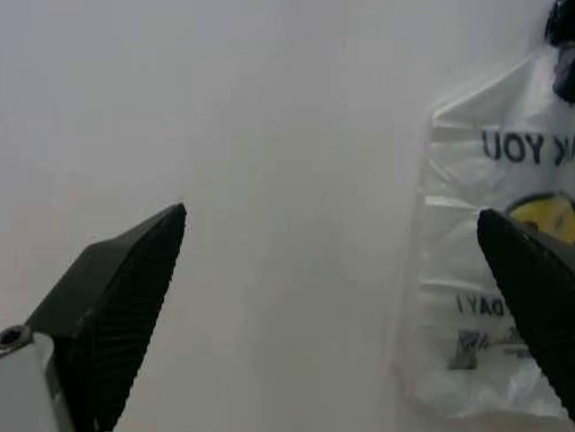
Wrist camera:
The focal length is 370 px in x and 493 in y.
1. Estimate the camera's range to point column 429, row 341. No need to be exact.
46 centimetres
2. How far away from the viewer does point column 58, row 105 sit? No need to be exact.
47 centimetres
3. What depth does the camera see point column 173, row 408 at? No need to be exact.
54 centimetres
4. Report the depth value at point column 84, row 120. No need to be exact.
47 centimetres
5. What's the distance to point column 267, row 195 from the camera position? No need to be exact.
47 centimetres
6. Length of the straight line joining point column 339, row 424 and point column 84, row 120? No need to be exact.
46 centimetres
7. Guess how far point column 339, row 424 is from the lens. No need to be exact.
53 centimetres
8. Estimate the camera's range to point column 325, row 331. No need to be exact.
50 centimetres
